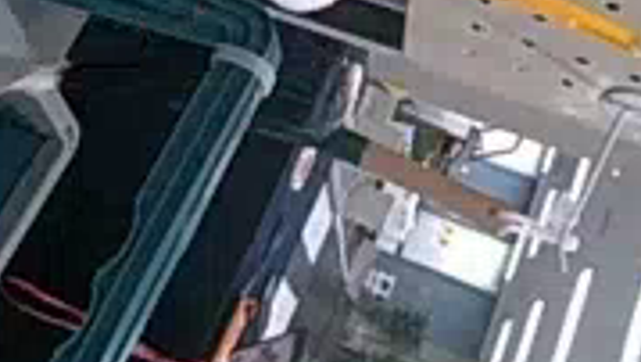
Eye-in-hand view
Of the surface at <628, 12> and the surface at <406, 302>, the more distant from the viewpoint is the surface at <406, 302>.
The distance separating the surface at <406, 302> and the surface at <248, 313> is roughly 475.9 cm.
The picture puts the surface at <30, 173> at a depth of 33.6 cm.
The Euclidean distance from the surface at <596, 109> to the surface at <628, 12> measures 11.0 cm.
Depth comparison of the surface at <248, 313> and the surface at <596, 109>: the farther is the surface at <248, 313>.
